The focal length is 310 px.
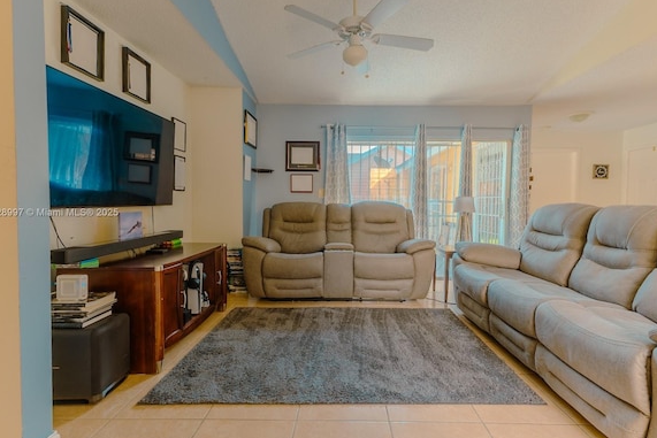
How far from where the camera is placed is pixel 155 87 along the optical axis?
9.69 feet

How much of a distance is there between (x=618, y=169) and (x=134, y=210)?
739cm

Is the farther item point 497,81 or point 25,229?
point 497,81

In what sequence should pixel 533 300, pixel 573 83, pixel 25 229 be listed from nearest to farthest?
pixel 25 229 < pixel 533 300 < pixel 573 83

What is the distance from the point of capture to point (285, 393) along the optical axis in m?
1.74

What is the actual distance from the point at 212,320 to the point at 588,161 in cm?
656

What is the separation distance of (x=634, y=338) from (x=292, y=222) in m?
3.16

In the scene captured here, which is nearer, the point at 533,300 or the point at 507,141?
the point at 533,300

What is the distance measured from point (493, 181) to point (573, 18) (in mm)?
2131

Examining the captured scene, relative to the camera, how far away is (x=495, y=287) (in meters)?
2.21

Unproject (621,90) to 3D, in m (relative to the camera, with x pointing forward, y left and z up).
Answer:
(3.44, -3.41, 1.50)

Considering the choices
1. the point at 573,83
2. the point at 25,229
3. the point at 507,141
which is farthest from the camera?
the point at 507,141

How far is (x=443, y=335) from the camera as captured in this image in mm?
2470

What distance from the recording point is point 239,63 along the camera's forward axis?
3428 mm

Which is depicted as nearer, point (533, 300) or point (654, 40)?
point (533, 300)

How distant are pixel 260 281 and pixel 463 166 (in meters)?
3.02

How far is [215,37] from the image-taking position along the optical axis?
9.06 feet

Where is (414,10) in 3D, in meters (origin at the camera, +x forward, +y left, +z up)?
(2.68, -0.77, 1.85)

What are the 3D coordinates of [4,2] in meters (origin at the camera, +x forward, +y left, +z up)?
(1.07, 1.09, 0.73)

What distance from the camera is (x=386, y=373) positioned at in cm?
193

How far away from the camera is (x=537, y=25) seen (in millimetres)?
2774

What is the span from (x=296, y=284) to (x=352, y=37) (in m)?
2.33

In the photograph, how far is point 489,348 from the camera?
2233 mm
